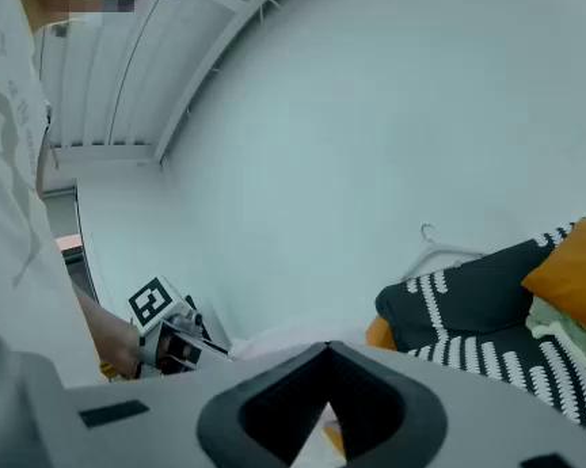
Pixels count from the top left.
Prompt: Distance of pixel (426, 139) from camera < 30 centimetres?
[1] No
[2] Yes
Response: 1

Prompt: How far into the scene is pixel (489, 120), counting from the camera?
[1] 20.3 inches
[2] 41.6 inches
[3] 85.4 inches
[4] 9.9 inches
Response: 1

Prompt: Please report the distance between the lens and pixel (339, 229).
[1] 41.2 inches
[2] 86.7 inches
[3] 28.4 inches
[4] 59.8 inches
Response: 1

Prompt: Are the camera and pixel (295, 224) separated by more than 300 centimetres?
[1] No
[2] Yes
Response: 1

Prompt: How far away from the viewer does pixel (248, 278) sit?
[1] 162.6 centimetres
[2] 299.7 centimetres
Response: 1

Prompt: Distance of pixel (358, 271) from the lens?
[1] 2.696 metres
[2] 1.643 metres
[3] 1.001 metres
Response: 3

